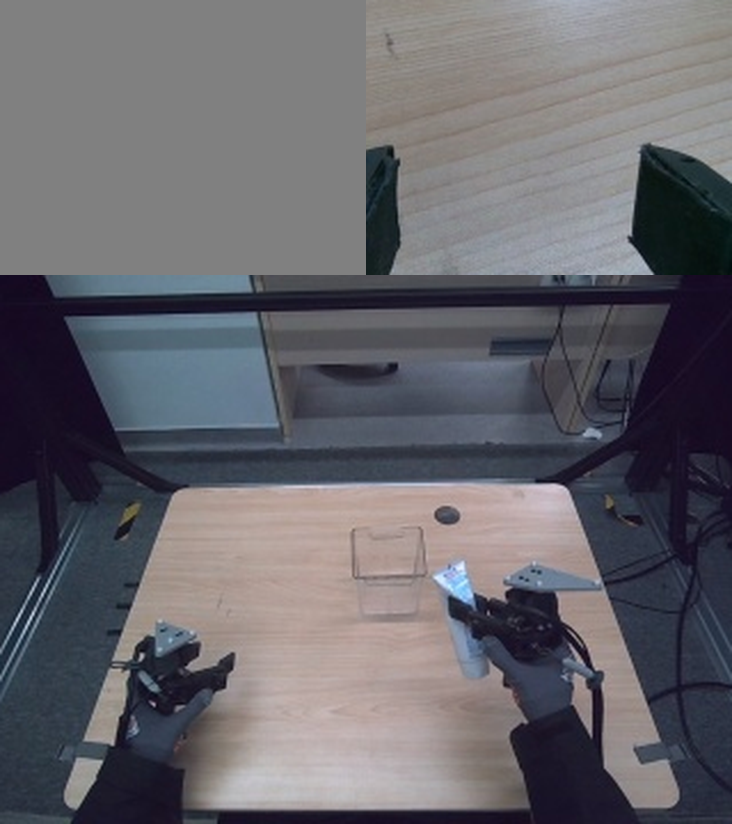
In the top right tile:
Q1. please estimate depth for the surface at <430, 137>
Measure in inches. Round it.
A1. 7 inches

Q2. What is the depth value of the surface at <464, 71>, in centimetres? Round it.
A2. 19 centimetres

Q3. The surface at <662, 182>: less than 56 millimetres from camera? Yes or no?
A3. no

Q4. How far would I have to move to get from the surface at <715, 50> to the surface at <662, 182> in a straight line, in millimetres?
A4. 139 millimetres

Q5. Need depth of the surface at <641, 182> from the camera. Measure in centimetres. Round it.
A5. 11 centimetres

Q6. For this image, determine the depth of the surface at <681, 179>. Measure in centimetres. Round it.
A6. 9 centimetres

